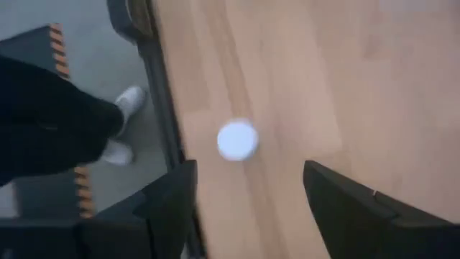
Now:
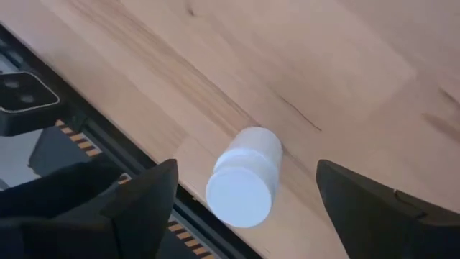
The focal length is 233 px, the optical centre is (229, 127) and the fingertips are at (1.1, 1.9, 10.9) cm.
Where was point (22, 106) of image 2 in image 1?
[135, 21]
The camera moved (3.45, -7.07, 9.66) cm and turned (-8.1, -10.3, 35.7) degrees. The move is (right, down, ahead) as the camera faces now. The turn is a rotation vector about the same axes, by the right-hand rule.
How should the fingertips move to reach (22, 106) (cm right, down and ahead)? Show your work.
Match in image 1: (135, 21)
Lens distortion: small
Corrected for the turn = (135, 21) rotated by (8.1, 10.3, -35.7) degrees = (123, 54)
Parallax in x = 123 − 22 = 101 px
Pixels from centre = 123 − 229 = -106 px
Depth = (focal length × move right − pixels from centre × move ahead) ÷ parallax = (233 × 3.45 − (-106) × 9.66) ÷ 101 = (803.85 − (-1023.96)) ÷ 101 = 1827.81 ÷ 101 = 18.1 cm
Right of the camera ≈ -16.4 cm
Down from the camera ≈ -1.6 cm
Offset = (right, down, depth) − fingertips = (-16.4, -1.6, 18.1) − (1.1, 1.9, 10.9) = (-17.5, -3.5, 7.2) cm
If I closed now, would that point be between the fingertips? no
